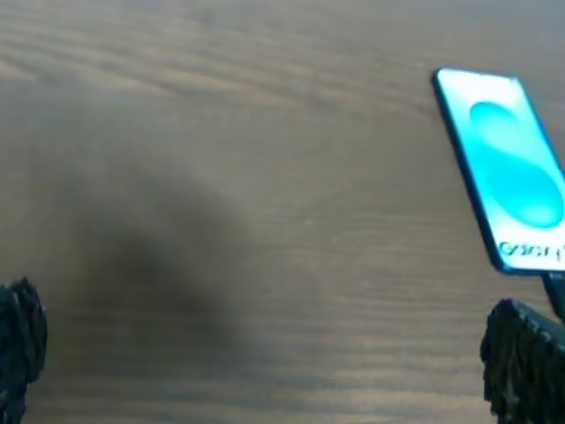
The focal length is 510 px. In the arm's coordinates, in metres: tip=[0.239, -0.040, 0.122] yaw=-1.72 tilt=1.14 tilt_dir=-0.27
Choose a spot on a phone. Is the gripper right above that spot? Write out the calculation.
Phone: pixel (534, 227)
Where the gripper would land: below the image
Offset right in the image ≈ 0.200 m
Offset up in the image ≈ 0.119 m
Image right, in the arm's axes = (cos(yaw), sin(yaw)) = (cos(-1.72), sin(-1.72)) = (-0.149, -0.989)
Image up, in the arm's axes = (-sin(yaw), cos(yaw)) = (0.989, -0.149)
Move = offset right × image right + offset up × image up = 0.200 × (-0.149, -0.989) + 0.119 × (0.989, -0.149) = (0.088, -0.216) m
Target = tip + move = (0.239, -0.040) + (0.088, -0.216) = (0.327, -0.256) m
Distance to move = √(0.088² + (-0.216)²) = 0.233 m
Lined up (within 0.02 m)? 0.233 ≥ 0.02, so no
